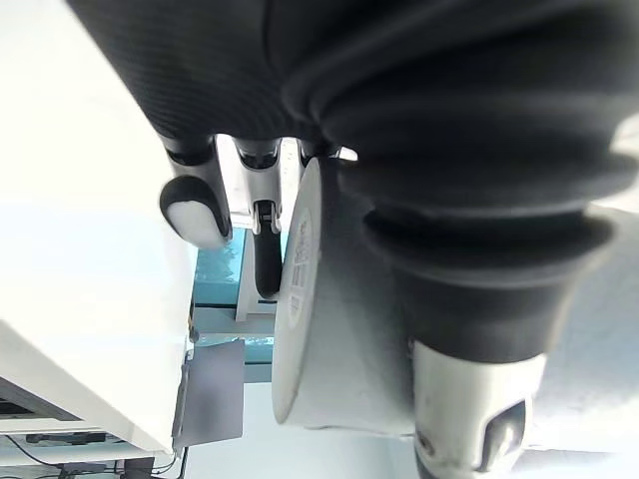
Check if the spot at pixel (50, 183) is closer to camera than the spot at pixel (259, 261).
no

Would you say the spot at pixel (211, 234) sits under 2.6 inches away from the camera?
no

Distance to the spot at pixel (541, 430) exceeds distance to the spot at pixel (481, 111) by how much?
around 1.9 inches

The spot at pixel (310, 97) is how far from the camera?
around 2.2 inches

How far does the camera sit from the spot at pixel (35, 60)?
around 6.7 inches

